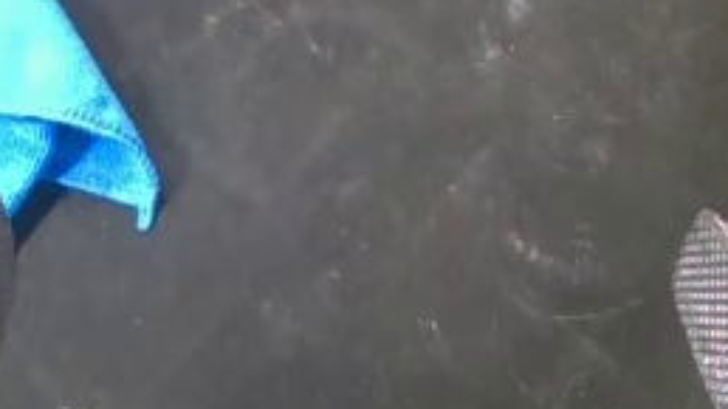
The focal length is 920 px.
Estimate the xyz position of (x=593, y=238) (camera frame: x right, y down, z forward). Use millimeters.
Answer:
(62, 10, 256)

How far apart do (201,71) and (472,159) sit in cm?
9.0

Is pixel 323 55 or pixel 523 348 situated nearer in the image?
pixel 523 348

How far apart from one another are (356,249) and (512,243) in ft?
0.142

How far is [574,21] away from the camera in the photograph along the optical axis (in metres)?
0.276

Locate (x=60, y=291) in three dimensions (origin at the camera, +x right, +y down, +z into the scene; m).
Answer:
(-0.094, 0.027, 0.275)

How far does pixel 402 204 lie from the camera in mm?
267

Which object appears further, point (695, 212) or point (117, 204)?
point (117, 204)

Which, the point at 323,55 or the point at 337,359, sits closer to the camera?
the point at 337,359

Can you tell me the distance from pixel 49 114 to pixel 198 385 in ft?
0.297

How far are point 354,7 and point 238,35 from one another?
1.46 inches

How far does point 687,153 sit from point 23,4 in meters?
0.201

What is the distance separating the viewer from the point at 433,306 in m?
0.256

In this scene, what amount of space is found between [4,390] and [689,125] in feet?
0.699

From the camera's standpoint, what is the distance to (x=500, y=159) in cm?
26.7

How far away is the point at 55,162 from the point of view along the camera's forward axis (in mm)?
282

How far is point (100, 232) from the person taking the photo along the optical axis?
0.914 feet

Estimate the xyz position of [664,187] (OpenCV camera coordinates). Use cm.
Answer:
(8.1, -0.4, 25.8)

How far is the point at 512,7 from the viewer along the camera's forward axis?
280 millimetres

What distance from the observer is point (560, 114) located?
26.8cm

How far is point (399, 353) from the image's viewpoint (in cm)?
25.3
